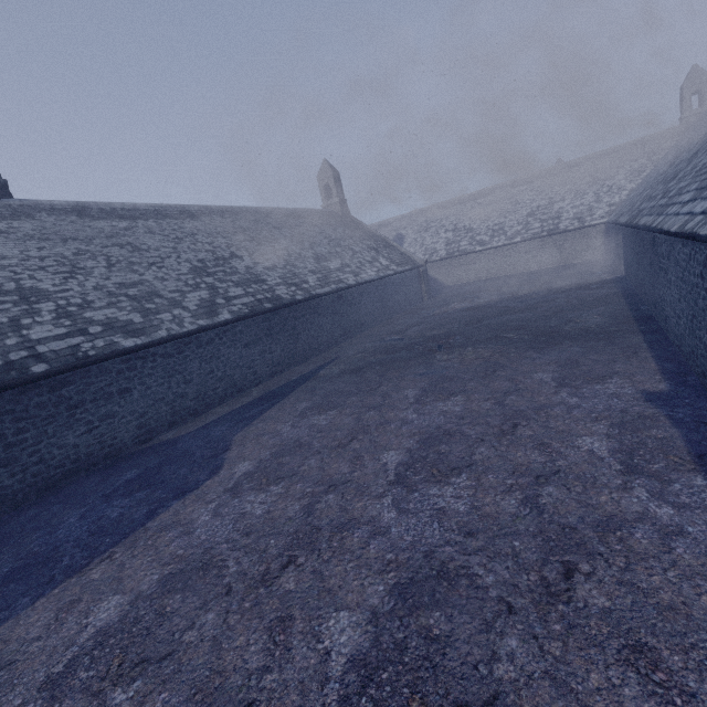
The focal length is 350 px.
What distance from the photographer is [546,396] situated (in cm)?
771

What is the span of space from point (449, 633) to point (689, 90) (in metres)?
43.7

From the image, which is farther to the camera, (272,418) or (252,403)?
(252,403)

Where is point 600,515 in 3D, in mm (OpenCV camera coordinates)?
(3017, 1978, 4320)

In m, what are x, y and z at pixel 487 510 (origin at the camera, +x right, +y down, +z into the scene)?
(1.83, 2.14, 4.82)

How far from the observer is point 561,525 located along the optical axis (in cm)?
431

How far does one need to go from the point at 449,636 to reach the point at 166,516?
17.7ft

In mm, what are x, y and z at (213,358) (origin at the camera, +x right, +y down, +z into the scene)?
(-5071, 180, 12828)

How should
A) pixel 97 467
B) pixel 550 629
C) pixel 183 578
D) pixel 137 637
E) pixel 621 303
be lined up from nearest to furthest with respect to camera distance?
1. pixel 550 629
2. pixel 137 637
3. pixel 183 578
4. pixel 97 467
5. pixel 621 303

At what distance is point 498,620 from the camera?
340 cm

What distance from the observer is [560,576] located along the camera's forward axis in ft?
12.1

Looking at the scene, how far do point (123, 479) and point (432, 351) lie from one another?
33.7 feet

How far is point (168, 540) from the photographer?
229 inches

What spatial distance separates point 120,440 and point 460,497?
9656 millimetres

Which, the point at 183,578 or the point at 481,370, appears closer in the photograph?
the point at 183,578

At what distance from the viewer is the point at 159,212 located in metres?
17.8

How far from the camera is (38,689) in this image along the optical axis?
3.80 m

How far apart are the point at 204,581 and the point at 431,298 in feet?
89.5

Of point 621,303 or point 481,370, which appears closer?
point 481,370

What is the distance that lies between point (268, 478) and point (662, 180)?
21560 millimetres

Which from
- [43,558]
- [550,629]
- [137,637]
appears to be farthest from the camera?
[43,558]

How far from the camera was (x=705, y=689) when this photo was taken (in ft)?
8.52

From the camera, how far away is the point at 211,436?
9.98 meters
